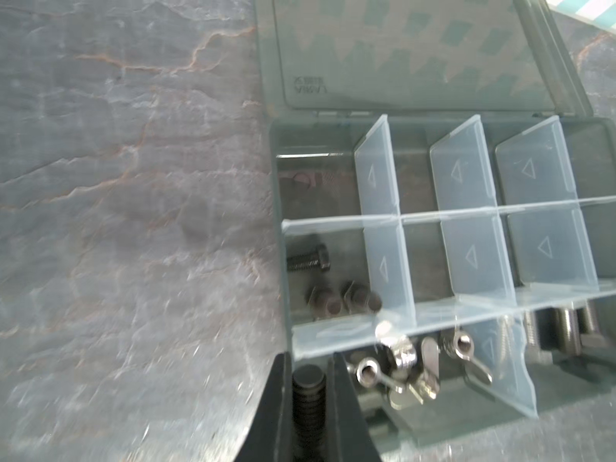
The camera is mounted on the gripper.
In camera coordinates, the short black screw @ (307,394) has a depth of 0.076 m.
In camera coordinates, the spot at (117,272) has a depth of 0.179 m.
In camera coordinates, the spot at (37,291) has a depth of 0.169 m.
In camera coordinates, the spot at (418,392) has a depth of 0.191 m.
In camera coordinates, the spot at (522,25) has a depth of 0.277 m.
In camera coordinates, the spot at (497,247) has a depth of 0.174 m.
